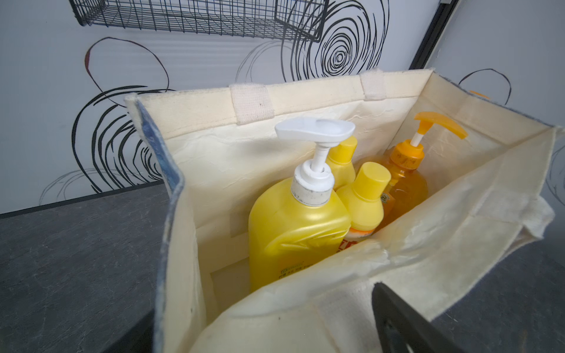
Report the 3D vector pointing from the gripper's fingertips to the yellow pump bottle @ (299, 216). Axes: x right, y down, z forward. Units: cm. (1.6, -2.0, 7.2)
